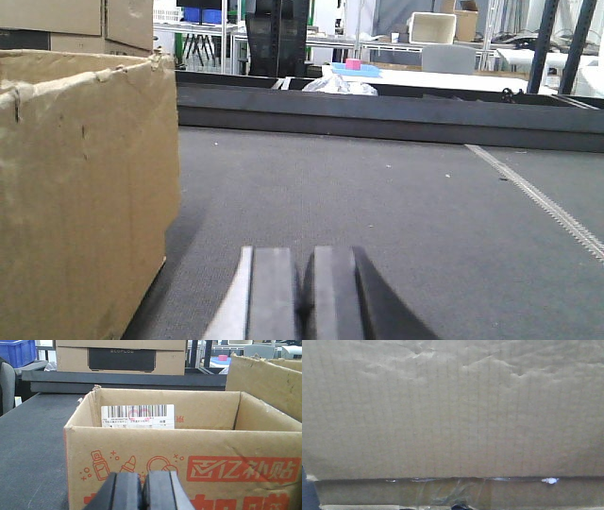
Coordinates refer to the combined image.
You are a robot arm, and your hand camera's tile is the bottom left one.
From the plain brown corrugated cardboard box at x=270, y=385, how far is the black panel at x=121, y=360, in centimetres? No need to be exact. Just about 67 cm.
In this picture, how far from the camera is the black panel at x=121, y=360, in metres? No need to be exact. I'd say 0.94 m.
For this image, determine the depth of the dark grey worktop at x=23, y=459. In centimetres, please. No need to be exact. The depth is 49 cm.
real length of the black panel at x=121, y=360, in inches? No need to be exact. About 9 in, I think.
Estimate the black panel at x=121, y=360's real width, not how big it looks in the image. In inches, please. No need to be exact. 3 in wide.
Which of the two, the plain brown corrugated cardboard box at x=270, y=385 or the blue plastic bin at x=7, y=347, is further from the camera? The blue plastic bin is more distant.
